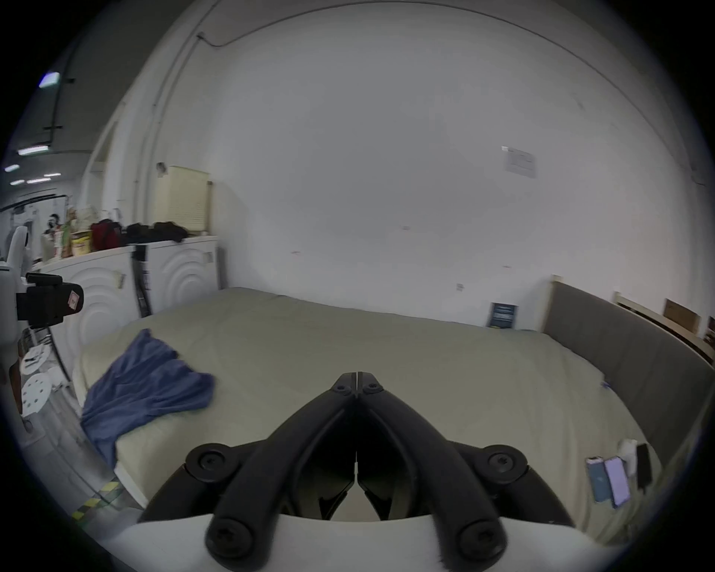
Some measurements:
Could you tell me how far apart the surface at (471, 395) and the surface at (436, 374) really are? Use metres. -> Approx. 0.134 m
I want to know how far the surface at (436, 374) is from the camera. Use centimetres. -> Approx. 60.4 cm
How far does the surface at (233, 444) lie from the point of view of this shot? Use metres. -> Approx. 0.296 m
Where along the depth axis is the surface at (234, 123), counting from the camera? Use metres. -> Approx. 1.170 m
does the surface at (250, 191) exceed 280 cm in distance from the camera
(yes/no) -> No
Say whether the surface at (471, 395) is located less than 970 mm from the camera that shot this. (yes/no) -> Yes
